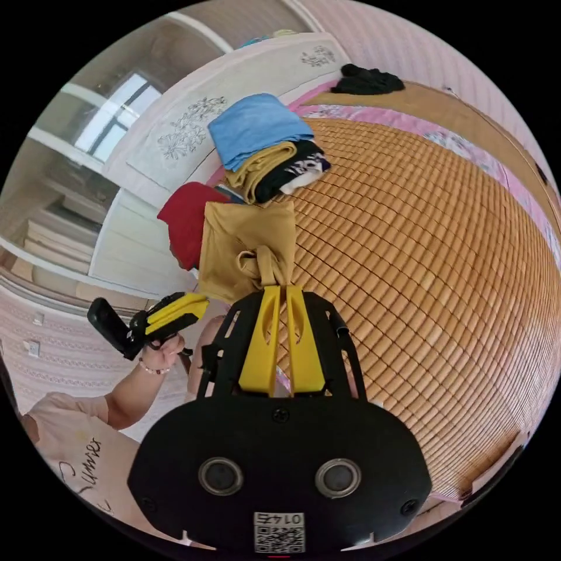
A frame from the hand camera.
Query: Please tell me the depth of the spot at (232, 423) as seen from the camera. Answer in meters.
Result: 0.040 m
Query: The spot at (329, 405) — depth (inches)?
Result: 1.8 in
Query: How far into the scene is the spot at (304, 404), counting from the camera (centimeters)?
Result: 4.6 cm
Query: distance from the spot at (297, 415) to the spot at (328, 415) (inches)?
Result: 0.4 in
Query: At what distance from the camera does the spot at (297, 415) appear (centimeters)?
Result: 4.3 cm
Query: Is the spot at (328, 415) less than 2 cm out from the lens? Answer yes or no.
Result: No
